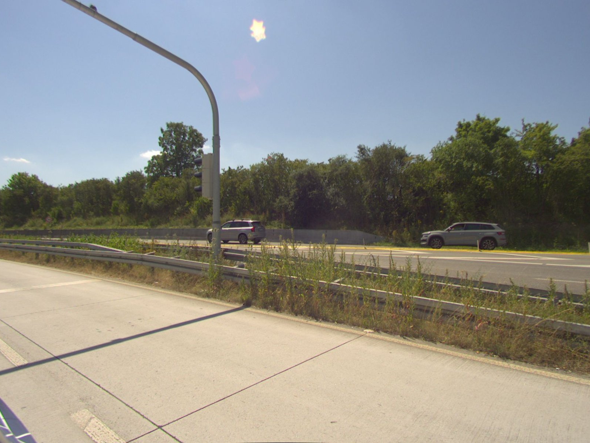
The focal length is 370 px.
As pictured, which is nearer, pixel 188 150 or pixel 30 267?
pixel 30 267

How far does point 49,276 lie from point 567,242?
29.6 m

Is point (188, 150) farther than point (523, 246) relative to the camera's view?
Yes

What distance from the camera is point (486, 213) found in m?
29.0

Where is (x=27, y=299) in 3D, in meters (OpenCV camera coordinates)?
(-5.67, 1.61, 7.63)

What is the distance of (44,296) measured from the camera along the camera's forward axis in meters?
8.06

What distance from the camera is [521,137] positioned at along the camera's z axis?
2923 cm

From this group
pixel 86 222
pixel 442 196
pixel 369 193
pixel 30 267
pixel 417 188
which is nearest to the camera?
pixel 30 267

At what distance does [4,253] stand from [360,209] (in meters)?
24.4

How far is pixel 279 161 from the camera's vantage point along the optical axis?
33036mm

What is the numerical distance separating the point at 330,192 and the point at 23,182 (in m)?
55.8

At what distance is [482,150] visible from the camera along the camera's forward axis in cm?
2727

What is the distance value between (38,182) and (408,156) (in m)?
62.8

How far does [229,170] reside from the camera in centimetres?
3678

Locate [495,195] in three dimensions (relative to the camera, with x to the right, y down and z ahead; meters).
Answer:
(14.62, -1.83, 27.33)

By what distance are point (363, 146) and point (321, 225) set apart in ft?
23.3

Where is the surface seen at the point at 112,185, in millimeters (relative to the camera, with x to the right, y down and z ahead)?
(-26005, -5040, 51681)

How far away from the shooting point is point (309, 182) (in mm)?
31609

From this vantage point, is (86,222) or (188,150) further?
(188,150)

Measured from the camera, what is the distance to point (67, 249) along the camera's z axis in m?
16.1

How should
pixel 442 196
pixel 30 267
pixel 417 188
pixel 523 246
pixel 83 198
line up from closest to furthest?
pixel 30 267
pixel 523 246
pixel 417 188
pixel 442 196
pixel 83 198

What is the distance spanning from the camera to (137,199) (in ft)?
152

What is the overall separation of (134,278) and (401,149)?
2659 cm
